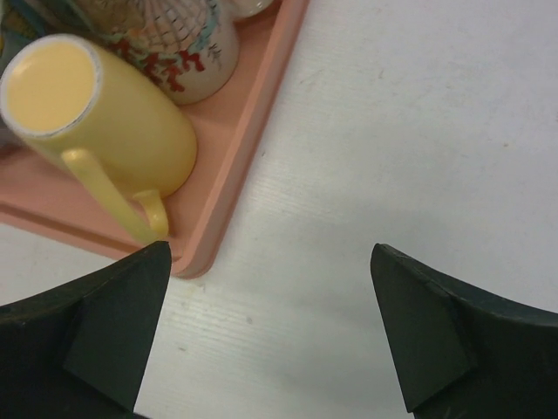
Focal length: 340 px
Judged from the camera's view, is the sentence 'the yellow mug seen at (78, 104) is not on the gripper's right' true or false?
true
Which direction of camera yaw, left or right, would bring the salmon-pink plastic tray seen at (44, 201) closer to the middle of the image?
left
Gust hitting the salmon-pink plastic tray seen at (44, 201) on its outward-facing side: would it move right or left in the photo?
right
